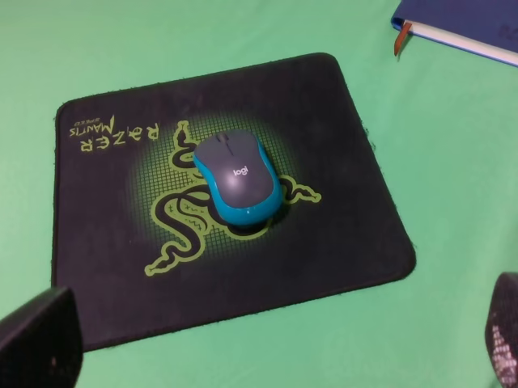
**Question:** Required end-effector translation to the navy notebook in centimeters?
**Answer:** 19.9cm right, 4.0cm up and 37.7cm forward.

**Question:** gripper axis vs the green snake logo: inside 5cm?
**Answer:** No.

**Question:** For alignment with the mouse, what lateral step should the arm take in centimeters?
**Answer:** 2.6cm left.

**Question:** Would the mouse remain out ahead of the end effector after it moves 30cm forward?
**Answer:** No.

**Question:** camera to the green snake logo distance pls
Measure in centimeters.
**Answer:** 39.1cm.

